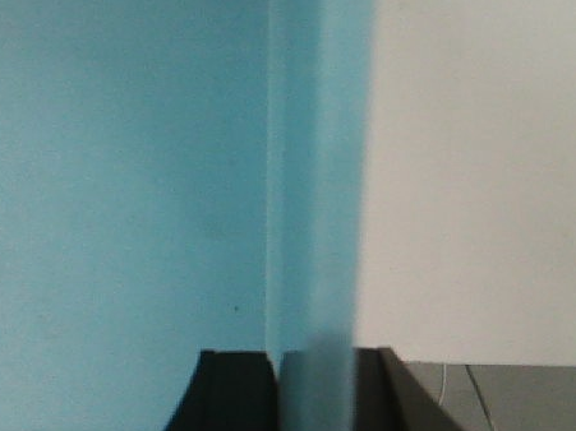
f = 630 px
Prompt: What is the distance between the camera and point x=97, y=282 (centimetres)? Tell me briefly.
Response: The image puts point x=97, y=282 at a depth of 20.6cm.

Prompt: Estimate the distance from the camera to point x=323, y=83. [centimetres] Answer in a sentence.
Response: Relative to the camera, point x=323, y=83 sits at a depth of 19.0cm.

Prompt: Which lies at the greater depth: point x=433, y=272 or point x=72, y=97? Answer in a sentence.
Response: Depth comparison of point x=433, y=272 and point x=72, y=97: the farther is point x=433, y=272.

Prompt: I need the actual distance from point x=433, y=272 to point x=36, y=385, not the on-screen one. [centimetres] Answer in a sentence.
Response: In the real scene, point x=433, y=272 and point x=36, y=385 are separated by 16.2cm, point to point.

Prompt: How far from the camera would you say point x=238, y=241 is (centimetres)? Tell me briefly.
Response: The camera depth at point x=238, y=241 is 20.5cm.

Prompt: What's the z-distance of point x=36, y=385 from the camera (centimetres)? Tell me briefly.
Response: Along the camera's viewing axis, point x=36, y=385 is 21.4cm out.

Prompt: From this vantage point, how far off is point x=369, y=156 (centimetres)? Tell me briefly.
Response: In camera coordinates, point x=369, y=156 has a depth of 25.7cm.

